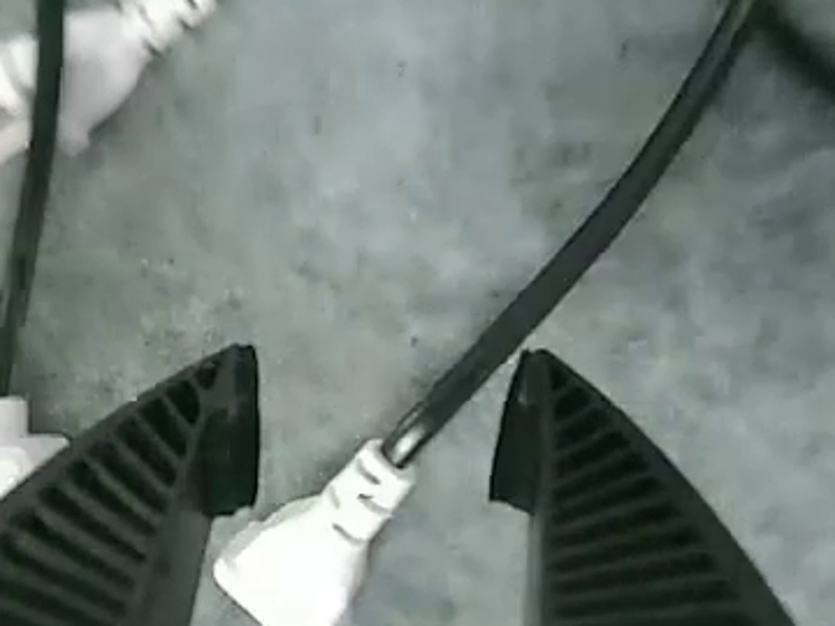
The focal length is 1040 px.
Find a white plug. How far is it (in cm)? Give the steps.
Location: (293, 569)
Edges: (258, 623), (395, 468)
Apparent size = sqrt((395 - 258)**2 + (623 - 468)**2) = 207 px
True size ~ 3.3 cm
Depth = focal length * true size / apparent size = 1040 * 3.3 / 207 = 16.6 cm
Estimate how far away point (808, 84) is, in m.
0.163
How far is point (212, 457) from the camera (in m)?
0.114
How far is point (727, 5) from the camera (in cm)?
16.6
